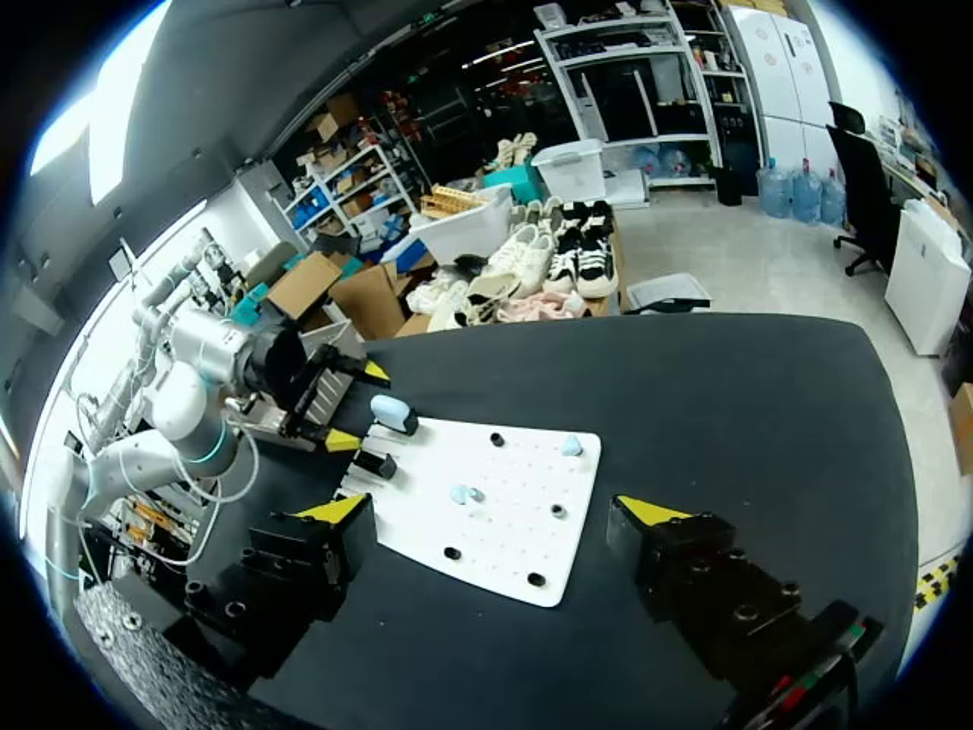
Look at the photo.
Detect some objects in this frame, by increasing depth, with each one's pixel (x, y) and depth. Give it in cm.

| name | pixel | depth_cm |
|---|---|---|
| white pegboard | [500, 510] | 27.0 |
| light blue plastic part | [572, 446] | 27.2 |
| light blue plastic part | [391, 412] | 34.4 |
| black and white sneaker | [596, 274] | 78.7 |
| black and white sneaker | [561, 279] | 84.6 |
| white sneaker | [485, 294] | 86.5 |
| white sneaker | [531, 268] | 92.7 |
| white sneaker | [505, 259] | 95.9 |
| white plastic bin | [569, 171] | 109.0 |
| white plastic bin | [481, 230] | 113.1 |
| cardboard box | [301, 291] | 126.1 |
| cardboard box | [367, 298] | 161.2 |
| cardboard box | [359, 203] | 322.2 |

